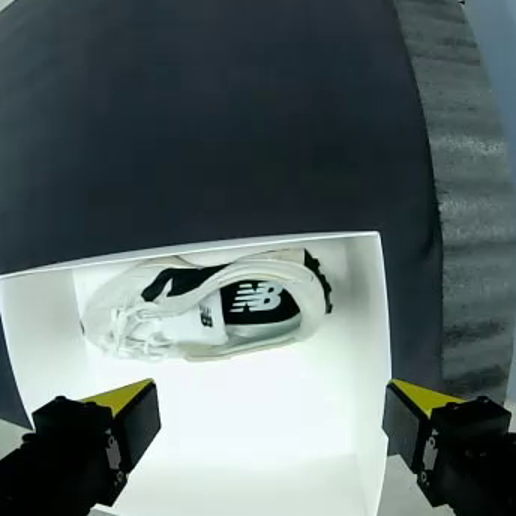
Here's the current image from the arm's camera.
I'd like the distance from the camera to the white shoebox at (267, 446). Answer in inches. 14.9 inches
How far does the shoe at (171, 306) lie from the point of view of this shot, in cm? 29.1 centimetres
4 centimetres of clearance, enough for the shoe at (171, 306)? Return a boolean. False
